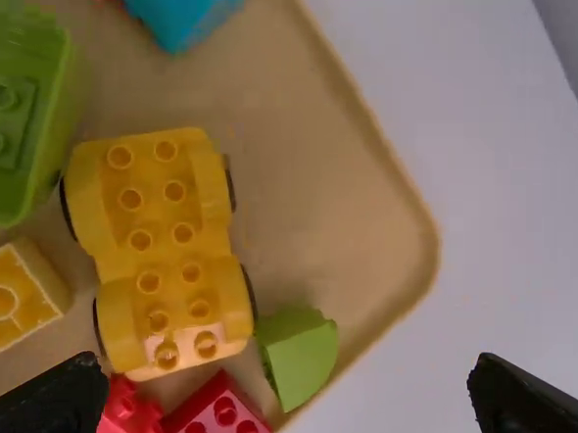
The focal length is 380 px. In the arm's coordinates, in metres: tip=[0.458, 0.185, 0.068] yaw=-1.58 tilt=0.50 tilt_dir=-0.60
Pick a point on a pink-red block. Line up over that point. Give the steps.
Pink-red block: pixel (217, 427)
Going straight down, the gripper lands at: (242, 316)
Error right in the picture ≈ -0.009 m
Error up in the picture ≈ -0.054 m
Picture right, in the arm's axes = (cos(yaw), sin(yaw)) = (cos(-1.58), sin(-1.58)) = (-0.009, -1.000)
Picture up, in the arm's axes = (-sin(yaw), cos(yaw)) = (1.000, -0.009)
Move = error right × picture right + error up × picture up = -0.009 × (-0.009, -1.000) + (-0.054) × (1.000, -0.009) = (-0.054, 0.009) m
Target = tip + move = (0.458, 0.185) + (-0.054, 0.009) = (0.404, 0.194) m
Distance to move = √((-0.054)² + 0.009²) = 0.055 m
Already lined up (within 0.02 m)? 0.055 ≥ 0.02, so no
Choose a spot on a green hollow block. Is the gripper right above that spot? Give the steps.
Green hollow block: pixel (298, 340)
Going straight down, the gripper lands at: (242, 316)
Error right in the picture ≈ 0.024 m
Error up in the picture ≈ -0.014 m
Picture right, in the arm's axes = (cos(yaw), sin(yaw)) = (cos(-1.58), sin(-1.58)) = (-0.009, -1.000)
Picture up, in the arm's axes = (-sin(yaw), cos(yaw)) = (1.000, -0.009)
Move = error right × picture right + error up × picture up = 0.024 × (-0.009, -1.000) + (-0.014) × (1.000, -0.009) = (-0.014, -0.024) m
Target = tip + move = (0.458, 0.185) + (-0.014, -0.024) = (0.444, 0.161) m
Distance to move = √((-0.014)² + (-0.024)²) = 0.028 m
Lined up (within 0.02 m)? 0.028 ≥ 0.02, so no
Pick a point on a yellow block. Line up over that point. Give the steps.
Yellow block: pixel (15, 293)
Going straight down, the gripper lands at: (242, 316)
Error right in the picture ≈ -0.081 m
Error up in the picture ≈ 0.012 m
Picture right, in the arm's axes = (cos(yaw), sin(yaw)) = (cos(-1.58), sin(-1.58)) = (-0.009, -1.000)
Picture up, in the arm's axes = (-sin(yaw), cos(yaw)) = (1.000, -0.009)
Move = error right × picture right + error up × picture up = -0.081 × (-0.009, -1.000) + 0.012 × (1.000, -0.009) = (0.013, 0.081) m
Target = tip + move = (0.458, 0.185) + (0.013, 0.081) = (0.471, 0.266) m
Distance to move = √(0.013² + 0.081²) = 0.082 m
Already lined up (within 0.02 m)? 0.082 ≥ 0.02, so no
